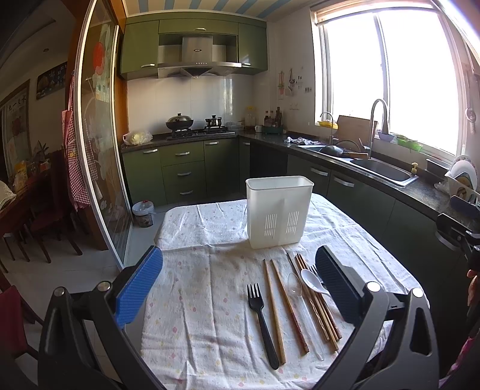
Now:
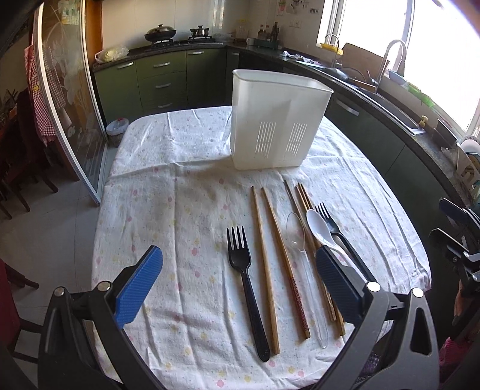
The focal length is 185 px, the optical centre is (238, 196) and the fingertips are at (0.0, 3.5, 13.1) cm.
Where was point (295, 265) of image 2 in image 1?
[295, 306]
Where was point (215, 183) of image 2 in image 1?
[238, 258]
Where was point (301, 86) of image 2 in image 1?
[291, 187]
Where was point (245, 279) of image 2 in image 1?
[260, 315]
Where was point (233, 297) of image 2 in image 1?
[251, 327]
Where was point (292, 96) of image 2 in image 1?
[285, 196]
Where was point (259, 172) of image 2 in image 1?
[269, 249]
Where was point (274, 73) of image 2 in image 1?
[273, 179]
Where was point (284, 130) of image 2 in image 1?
[282, 218]
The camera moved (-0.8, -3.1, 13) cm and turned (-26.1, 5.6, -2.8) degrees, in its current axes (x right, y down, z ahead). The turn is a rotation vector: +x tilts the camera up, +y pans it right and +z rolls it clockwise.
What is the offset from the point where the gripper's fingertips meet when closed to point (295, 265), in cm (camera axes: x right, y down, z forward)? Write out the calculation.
In image 1: (295, 306)
Lens distortion: too large to triangulate
Depth ≈ 21.6 cm
Right of the camera ≈ 7.3 cm
Down from the camera ≈ 8.7 cm
From the fingertips = (right, down, depth) - fingertips = (7.3, 8.7, 21.6) - (0.0, 3.5, 13.1) = (7.3, 5.2, 8.5) cm
Would the fingertips close on that exact spot? no
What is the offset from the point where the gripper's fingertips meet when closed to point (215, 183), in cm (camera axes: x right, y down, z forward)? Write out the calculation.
In image 1: (238, 258)
Lens distortion: too large to triangulate
Depth ≈ 29.0 cm
Right of the camera = (x - centre x) · depth / focal length = (215 - 238) · 29.0 / 185 = -3.6 cm
Down from the camera = (y - centre y) · depth / focal length = (183 - 196) · 29.0 / 185 = -2.0 cm
From the fingertips = (right, down, depth) - fingertips = (-3.6, -2.0, 29.0) - (0.0, 3.5, 13.1) = (-3.6, -5.5, 15.9) cm
Would the fingertips close on that exact spot? no
